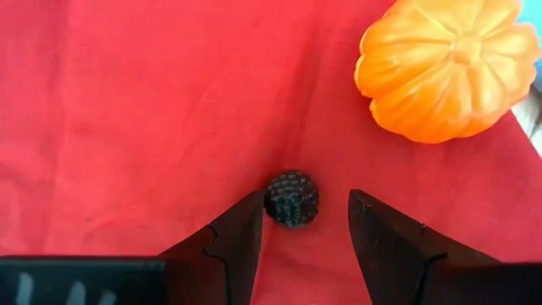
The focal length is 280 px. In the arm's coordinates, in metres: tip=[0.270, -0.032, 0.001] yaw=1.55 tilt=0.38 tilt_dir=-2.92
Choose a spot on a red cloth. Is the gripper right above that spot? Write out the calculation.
Red cloth: pixel (127, 110)
Going straight down, the gripper lands at: (299, 203)
Gap right in the image ≈ -0.075 m
Gap up in the image ≈ 0.038 m
Image right, in the arm's axes = (cos(yaw), sin(yaw)) = (cos(1.55), sin(1.55)) = (0.021, 1.000)
Image up, in the arm's axes = (-sin(yaw), cos(yaw)) = (-1.000, 0.021)
Move = gap right * image right + gap up * image up = -0.075 * (0.021, 1.000) + 0.038 * (-1.000, 0.021) = (-0.040, -0.074) m
Target = tip + move = (0.270, -0.032) + (-0.040, -0.074) = (0.230, -0.106) m
Distance to move = sqrt((-0.040)^2 + (-0.074)^2) = 0.084 m
Lined up (within 0.02 m)? 0.084 >= 0.02, so no
